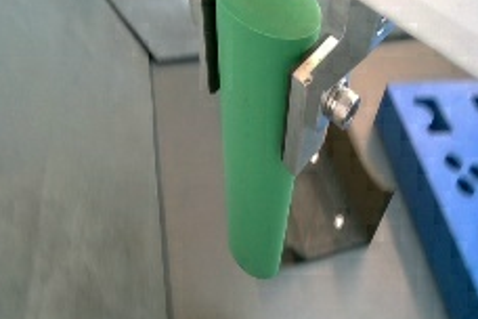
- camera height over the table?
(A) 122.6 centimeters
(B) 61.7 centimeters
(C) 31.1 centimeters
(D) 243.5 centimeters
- (C) 31.1 centimeters
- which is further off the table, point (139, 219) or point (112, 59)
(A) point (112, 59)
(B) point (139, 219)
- (A) point (112, 59)
